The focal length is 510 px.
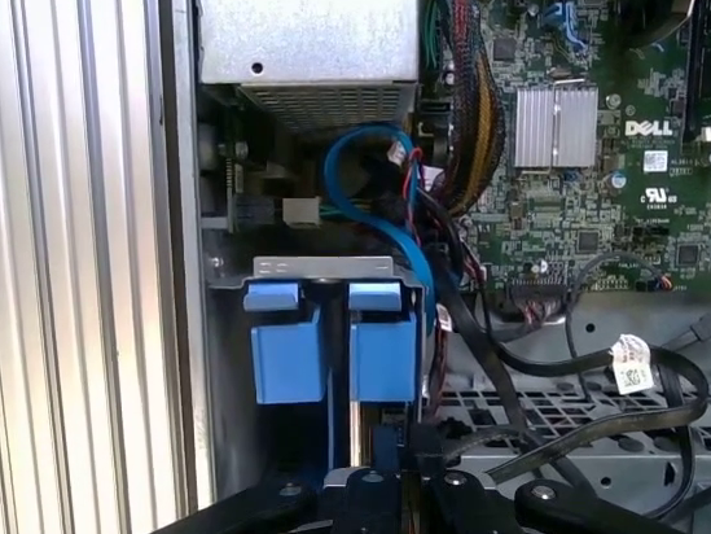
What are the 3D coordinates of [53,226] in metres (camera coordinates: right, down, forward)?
(-0.191, -0.026, 0.325)

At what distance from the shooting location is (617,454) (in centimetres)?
22.6

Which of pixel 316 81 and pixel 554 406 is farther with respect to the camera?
pixel 554 406

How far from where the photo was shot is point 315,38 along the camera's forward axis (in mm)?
146

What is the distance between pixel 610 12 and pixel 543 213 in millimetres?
112

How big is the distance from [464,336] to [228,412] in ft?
0.310

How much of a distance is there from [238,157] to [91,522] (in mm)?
307

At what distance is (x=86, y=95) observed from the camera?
317mm

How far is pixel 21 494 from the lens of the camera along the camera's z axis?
0.345m

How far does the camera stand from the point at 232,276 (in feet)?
0.571

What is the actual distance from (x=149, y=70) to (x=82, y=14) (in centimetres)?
5.2

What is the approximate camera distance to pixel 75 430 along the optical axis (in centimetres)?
33.8

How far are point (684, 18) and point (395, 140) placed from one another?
13.5 cm

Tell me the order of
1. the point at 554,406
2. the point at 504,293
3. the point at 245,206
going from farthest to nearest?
the point at 504,293 > the point at 554,406 > the point at 245,206

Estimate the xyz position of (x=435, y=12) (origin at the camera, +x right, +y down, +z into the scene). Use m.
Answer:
(0.037, -0.116, 0.237)

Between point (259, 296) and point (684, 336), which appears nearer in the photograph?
point (259, 296)

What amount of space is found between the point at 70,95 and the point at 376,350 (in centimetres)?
27.2

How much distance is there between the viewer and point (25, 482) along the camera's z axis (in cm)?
34.4

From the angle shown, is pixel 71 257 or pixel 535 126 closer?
pixel 535 126

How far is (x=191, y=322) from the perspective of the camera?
15.3 centimetres

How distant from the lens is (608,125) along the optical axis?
0.284 metres

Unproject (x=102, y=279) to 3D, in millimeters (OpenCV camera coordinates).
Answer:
(-161, 8, 327)

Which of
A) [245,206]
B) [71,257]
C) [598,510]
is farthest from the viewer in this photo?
[71,257]
